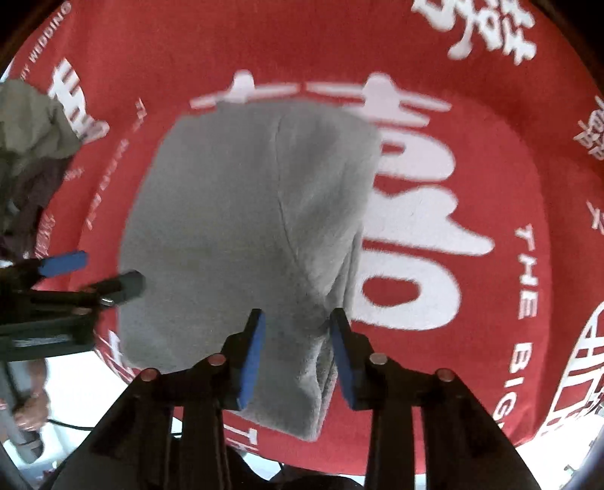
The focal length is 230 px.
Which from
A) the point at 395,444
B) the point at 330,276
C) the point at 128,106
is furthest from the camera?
the point at 128,106

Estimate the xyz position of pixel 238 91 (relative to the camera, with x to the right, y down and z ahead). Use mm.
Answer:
(-89, -251, 279)

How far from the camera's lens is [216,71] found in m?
0.26

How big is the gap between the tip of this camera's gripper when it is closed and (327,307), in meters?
0.02

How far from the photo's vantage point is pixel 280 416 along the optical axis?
12.9 centimetres

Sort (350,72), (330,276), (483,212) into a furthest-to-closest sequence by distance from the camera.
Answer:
(350,72) → (483,212) → (330,276)

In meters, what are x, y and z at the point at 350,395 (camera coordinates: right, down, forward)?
(0.019, 0.050, 0.071)

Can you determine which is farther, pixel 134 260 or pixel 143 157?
pixel 143 157

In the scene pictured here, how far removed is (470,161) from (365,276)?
18.1 cm

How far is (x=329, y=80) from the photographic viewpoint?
9.76 inches

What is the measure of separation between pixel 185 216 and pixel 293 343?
123 mm

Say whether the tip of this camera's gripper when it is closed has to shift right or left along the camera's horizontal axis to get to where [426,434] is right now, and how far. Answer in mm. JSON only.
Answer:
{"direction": "right", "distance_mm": 43}

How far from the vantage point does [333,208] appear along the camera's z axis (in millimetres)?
137

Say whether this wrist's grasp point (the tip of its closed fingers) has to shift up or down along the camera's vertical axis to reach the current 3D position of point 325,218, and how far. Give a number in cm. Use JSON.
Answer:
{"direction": "up", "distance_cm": 5.9}

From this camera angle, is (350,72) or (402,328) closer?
(402,328)

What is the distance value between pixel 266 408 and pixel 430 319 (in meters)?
0.14

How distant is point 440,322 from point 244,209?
17.4cm

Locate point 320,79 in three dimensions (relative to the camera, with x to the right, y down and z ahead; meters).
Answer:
(0.033, -0.243, 0.250)

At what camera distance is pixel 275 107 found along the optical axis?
0.590 feet

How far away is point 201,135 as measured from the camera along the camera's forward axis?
0.636 feet

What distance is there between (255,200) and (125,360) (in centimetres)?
19.8

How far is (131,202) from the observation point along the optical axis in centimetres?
26.4

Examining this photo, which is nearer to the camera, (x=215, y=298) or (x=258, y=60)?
(x=215, y=298)

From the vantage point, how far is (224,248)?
154mm

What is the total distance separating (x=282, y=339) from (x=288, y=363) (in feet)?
0.05

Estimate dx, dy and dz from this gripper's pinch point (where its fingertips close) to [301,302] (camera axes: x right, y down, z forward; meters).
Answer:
(0.002, -0.009, 0.004)

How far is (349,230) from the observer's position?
13.6cm
